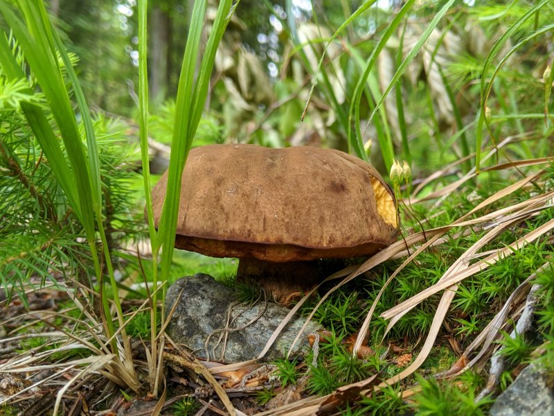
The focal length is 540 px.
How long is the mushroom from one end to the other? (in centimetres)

10.7

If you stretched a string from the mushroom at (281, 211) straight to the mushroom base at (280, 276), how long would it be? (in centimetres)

5.4

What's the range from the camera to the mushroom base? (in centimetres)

27.3

